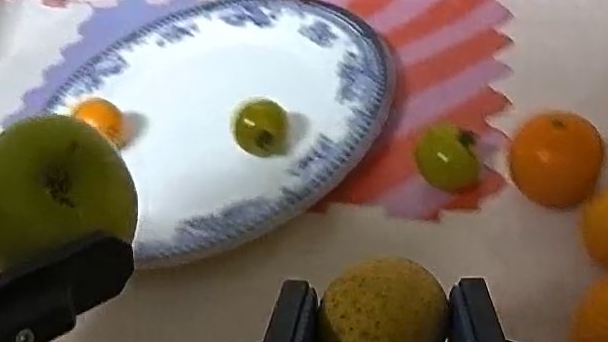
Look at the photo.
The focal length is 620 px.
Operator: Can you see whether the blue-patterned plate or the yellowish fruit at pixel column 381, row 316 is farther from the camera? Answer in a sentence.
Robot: It's the blue-patterned plate.
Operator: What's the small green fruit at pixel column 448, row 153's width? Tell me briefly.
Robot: About 2.7 cm, judging by the image.
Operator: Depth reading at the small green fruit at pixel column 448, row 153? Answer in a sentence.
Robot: The small green fruit at pixel column 448, row 153 sits about 25.8 cm away.
